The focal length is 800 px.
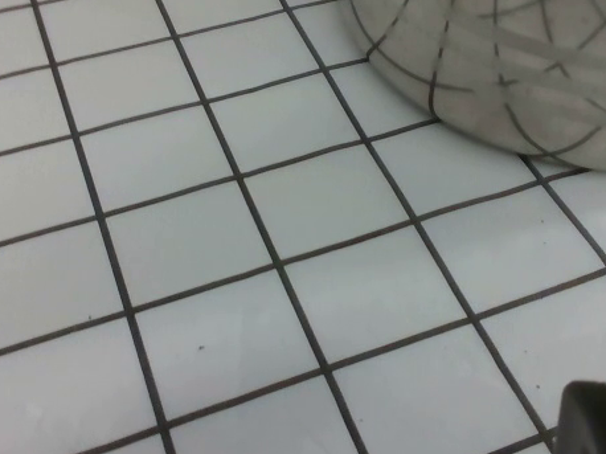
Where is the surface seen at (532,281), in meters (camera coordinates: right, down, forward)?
(0.077, 0.018, 0.267)

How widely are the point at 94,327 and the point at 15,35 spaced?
0.15 m

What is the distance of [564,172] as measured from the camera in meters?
0.30

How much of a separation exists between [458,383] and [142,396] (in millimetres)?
96

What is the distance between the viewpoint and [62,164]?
0.29 m

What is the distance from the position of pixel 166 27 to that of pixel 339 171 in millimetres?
108

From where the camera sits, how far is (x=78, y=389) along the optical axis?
9.47 inches

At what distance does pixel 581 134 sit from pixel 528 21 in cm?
4.6

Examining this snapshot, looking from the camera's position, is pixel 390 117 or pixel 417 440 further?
pixel 390 117

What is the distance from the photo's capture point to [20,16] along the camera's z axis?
34.6 cm

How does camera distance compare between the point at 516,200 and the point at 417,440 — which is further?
the point at 516,200

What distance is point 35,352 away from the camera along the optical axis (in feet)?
0.81

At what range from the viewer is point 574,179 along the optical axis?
295 mm

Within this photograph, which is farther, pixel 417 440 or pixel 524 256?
pixel 524 256

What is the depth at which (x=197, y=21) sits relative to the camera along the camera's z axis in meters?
0.35

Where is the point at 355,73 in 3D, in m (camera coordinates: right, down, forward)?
(0.021, -0.063, 0.328)

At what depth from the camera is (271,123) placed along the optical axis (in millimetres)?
310

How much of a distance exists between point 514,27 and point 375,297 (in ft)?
0.33

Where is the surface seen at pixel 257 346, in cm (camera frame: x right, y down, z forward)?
(-1.4, 3.7, 25.0)

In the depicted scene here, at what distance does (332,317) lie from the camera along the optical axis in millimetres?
257

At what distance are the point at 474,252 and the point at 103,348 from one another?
4.99 inches
